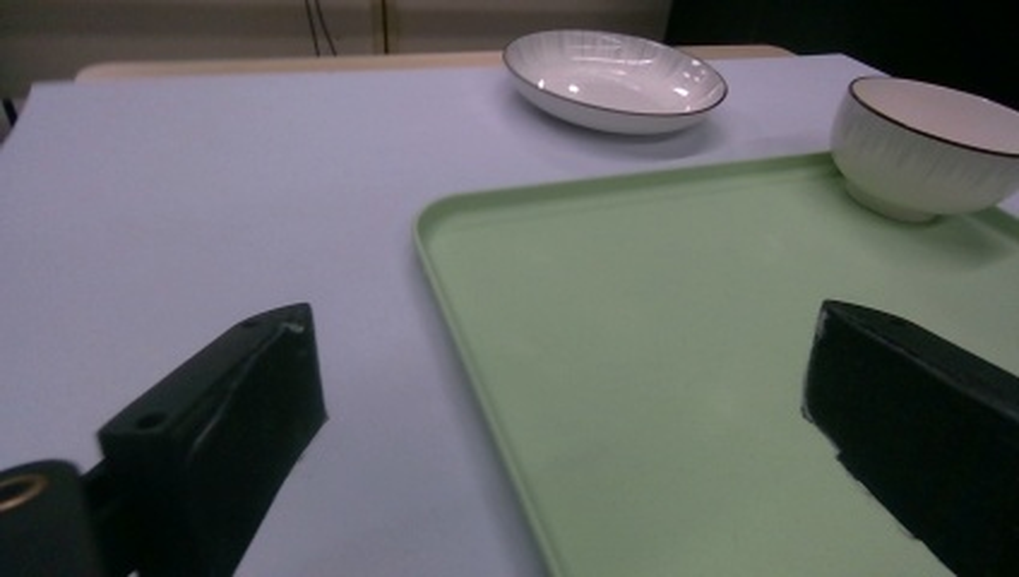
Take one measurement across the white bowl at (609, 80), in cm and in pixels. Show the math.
Actual size ≈ 17.2 cm
Edges: (506, 61), (718, 103)
Apparent size = √((718 − 506)² + (103 − 61)²) = 216 px
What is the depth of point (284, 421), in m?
0.08
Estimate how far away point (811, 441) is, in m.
0.21
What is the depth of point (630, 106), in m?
0.43
